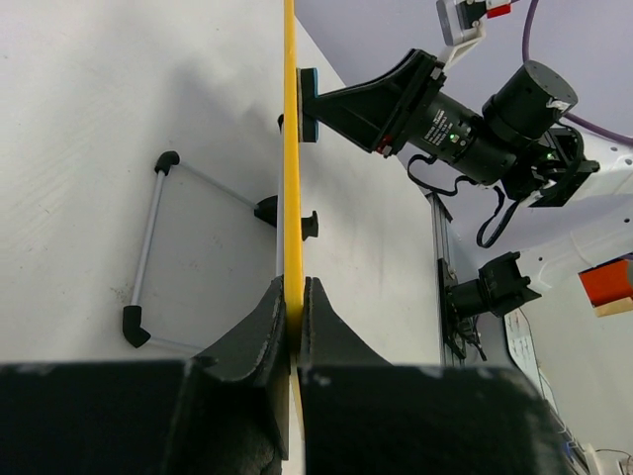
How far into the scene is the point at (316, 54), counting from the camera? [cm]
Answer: 68.9 cm.
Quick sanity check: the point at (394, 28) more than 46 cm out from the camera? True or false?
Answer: True.
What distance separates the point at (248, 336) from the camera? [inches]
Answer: 3.6 in.
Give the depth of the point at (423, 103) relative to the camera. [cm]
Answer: 34.9 cm.
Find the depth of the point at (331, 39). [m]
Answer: 0.742 m.
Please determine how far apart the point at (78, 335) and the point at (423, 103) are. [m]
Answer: 0.319 m.
